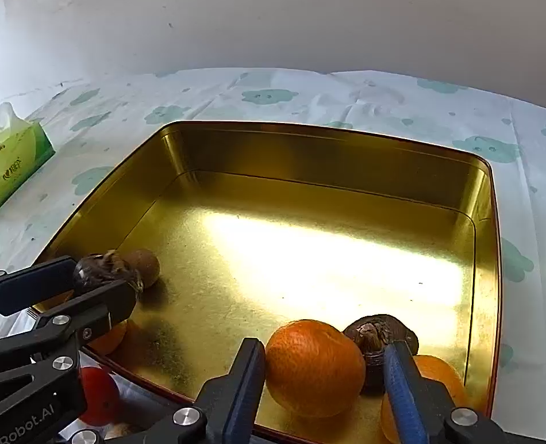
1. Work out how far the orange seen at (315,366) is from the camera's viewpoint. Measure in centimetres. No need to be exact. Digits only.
11
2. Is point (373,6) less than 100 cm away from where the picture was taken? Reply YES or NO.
YES
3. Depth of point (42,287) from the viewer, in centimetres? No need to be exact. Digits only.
15
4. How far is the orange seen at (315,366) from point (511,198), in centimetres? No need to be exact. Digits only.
21
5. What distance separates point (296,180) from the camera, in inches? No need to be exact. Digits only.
10
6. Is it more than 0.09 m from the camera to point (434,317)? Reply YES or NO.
YES
